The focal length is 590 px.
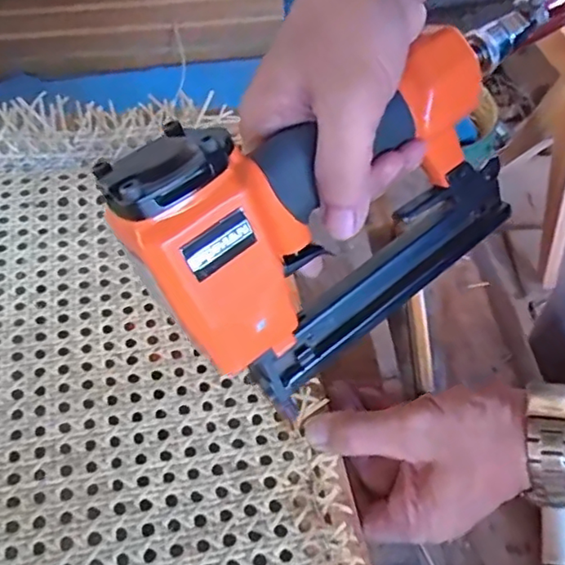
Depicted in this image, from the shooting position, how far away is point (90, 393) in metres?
0.362

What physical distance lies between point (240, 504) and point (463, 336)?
28.4cm

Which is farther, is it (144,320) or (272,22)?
(272,22)

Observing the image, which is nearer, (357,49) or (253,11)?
(357,49)

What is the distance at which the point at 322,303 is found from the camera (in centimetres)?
32.5

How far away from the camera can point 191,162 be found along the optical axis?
0.755 feet

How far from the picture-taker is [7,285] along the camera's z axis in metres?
0.404

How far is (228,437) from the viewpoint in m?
0.352

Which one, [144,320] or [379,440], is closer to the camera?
[379,440]

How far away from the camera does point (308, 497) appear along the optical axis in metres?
0.335

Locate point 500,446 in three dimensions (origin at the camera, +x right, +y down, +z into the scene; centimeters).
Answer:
(11.3, 8.5, 30.4)

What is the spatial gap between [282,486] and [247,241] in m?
0.165

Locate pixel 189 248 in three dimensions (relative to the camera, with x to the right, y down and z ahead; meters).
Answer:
(-0.037, -0.013, 0.230)

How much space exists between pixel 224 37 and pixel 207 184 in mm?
1747

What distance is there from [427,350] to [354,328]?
8.06 inches

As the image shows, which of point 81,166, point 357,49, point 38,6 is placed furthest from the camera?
point 38,6

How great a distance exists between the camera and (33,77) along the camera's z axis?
1785mm

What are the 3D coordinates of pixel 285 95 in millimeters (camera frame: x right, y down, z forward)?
(1, -84, 265)

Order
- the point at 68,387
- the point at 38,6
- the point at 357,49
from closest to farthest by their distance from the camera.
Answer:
the point at 357,49, the point at 68,387, the point at 38,6

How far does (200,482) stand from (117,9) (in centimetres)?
169.9

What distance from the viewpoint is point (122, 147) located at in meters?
0.481

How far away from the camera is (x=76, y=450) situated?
1.120 feet

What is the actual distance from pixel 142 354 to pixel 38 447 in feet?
0.266
